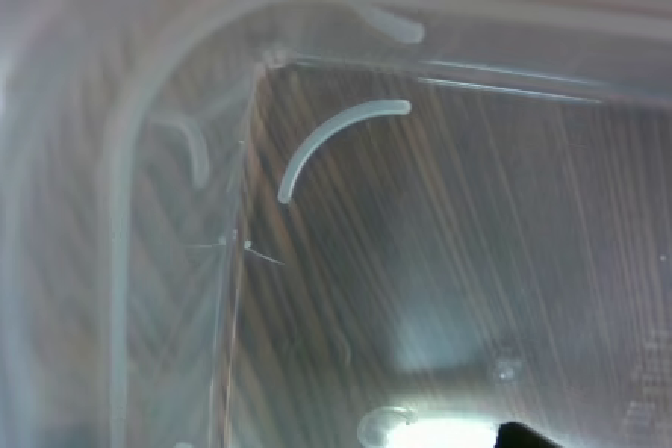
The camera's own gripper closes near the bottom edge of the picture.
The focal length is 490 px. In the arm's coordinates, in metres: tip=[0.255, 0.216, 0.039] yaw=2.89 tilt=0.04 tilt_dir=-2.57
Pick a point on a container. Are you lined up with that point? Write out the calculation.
Container: pixel (324, 232)
Going straight down, the gripper lands at: (290, 312)
Offset right in the picture ~ 0.009 m
Offset up in the picture ~ 0.025 m
Picture right, in the arm's axes = (cos(yaw), sin(yaw)) = (cos(2.89), sin(2.89)) = (-0.969, 0.249)
Picture up, in the arm's axes = (-sin(yaw), cos(yaw)) = (-0.249, -0.969)
Move = offset right * picture right + offset up * picture up = 0.009 * (-0.969, 0.249) + 0.025 * (-0.249, -0.969) = (-0.015, -0.022) m
Target = tip + move = (0.255, 0.216) + (-0.015, -0.022) = (0.240, 0.194) m
Length of the move = sqrt((-0.015)**2 + (-0.022)**2) = 0.027 m
Lined up (within 0.02 m)? 0.027 >= 0.02, so no
